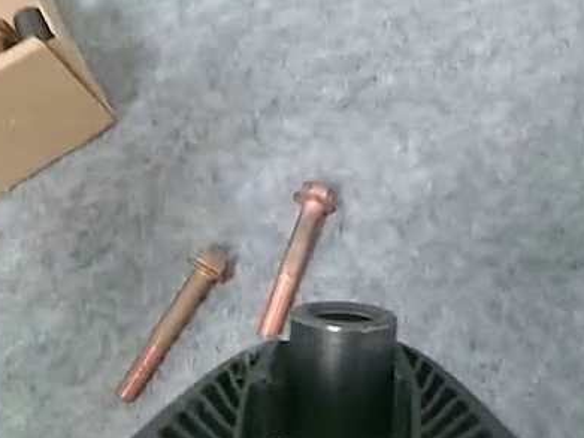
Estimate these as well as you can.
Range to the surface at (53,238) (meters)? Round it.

Close to 0.35 m.

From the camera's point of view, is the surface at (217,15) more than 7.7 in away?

Yep.

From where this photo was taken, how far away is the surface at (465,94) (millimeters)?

Roughly 331 mm from the viewpoint.

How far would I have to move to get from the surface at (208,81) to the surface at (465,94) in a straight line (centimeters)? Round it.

I'd say 14 cm.

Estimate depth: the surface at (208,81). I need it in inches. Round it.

The surface at (208,81) sits about 15 in away.

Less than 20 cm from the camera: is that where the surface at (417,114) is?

Nope.

